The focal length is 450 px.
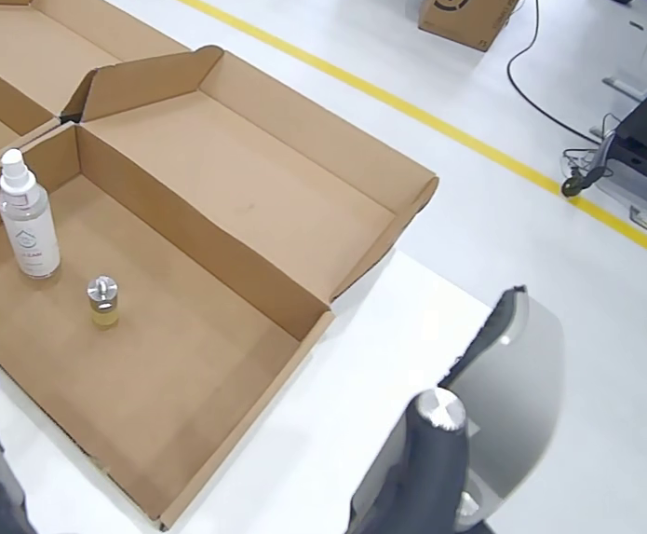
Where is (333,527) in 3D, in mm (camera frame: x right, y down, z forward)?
(8, 204, 349)

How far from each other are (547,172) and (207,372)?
1.998m

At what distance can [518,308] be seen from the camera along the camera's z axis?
9.5 centimetres

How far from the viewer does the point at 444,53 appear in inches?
95.42

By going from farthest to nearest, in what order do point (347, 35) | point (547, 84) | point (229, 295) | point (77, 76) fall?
point (547, 84) → point (347, 35) → point (77, 76) → point (229, 295)

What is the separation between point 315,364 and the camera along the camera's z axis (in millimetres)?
424

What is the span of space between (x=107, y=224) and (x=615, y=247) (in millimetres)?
1959

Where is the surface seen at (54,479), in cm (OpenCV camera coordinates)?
(-19.7, 15.9, 28.7)

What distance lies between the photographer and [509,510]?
1140 mm

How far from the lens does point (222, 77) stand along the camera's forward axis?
1.861 ft

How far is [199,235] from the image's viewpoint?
419 mm

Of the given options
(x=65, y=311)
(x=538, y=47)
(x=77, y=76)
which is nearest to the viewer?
(x=65, y=311)

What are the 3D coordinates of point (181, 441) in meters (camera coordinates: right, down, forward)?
(-0.115, 0.143, 0.343)

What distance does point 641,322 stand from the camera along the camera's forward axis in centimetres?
168.6

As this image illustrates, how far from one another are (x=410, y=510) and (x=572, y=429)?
58.40 inches

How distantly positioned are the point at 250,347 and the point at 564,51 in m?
3.170

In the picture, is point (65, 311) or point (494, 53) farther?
point (494, 53)

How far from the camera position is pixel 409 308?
501 millimetres

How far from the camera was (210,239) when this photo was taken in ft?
1.359

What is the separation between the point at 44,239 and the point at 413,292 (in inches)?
14.96

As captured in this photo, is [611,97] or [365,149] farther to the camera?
[611,97]

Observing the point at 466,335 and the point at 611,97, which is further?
the point at 611,97

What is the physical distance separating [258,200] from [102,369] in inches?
8.75
